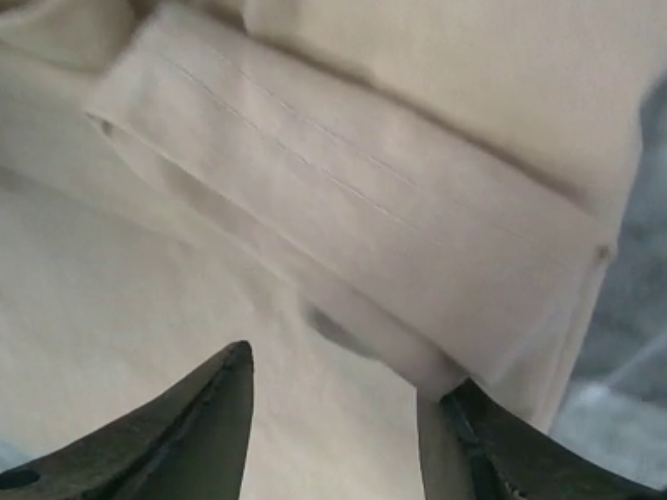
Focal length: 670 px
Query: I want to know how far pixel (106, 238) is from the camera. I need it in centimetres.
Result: Approx. 18.1 cm.
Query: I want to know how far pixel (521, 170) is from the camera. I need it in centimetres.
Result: Approx. 12.2 cm.
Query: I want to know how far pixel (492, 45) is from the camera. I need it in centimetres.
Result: Approx. 11.3 cm.
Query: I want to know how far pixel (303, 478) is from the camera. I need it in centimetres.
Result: Approx. 18.8 cm.
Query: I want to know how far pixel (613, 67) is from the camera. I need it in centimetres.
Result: Approx. 10.9 cm.
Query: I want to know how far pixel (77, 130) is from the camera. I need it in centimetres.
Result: Approx. 15.9 cm.
